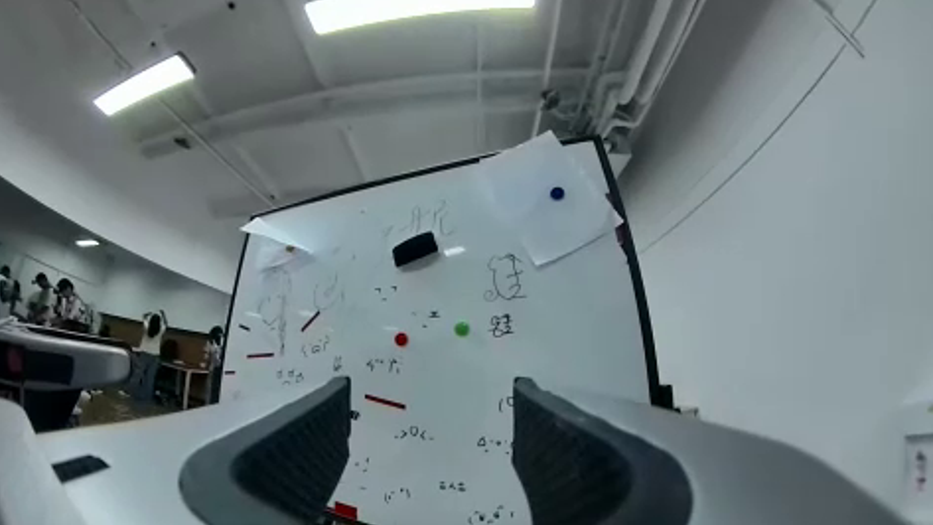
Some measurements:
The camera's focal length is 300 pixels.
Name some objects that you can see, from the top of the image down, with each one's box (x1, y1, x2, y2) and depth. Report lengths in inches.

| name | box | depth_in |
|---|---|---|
| white paper sheet | [477, 132, 621, 266] | 24.8 |
| black whiteboard eraser | [393, 231, 438, 268] | 26.9 |

